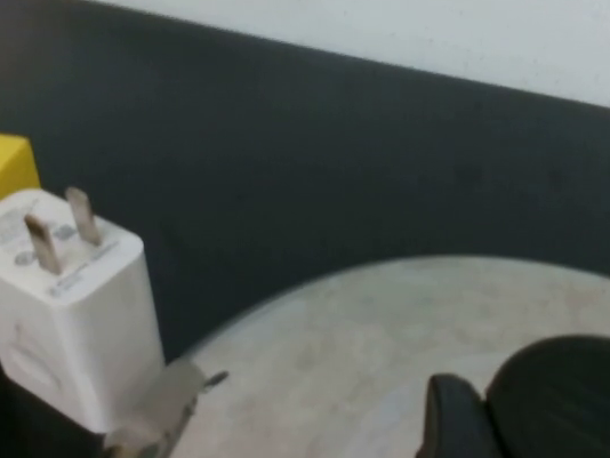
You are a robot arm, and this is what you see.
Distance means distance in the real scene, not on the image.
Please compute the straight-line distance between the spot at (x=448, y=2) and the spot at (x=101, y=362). About 285mm.
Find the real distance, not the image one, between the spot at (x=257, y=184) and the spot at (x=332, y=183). About 35mm.
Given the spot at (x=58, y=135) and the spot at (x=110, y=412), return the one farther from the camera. The spot at (x=58, y=135).
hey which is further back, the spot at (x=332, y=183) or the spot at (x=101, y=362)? The spot at (x=332, y=183).
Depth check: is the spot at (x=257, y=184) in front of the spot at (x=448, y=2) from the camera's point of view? Yes.
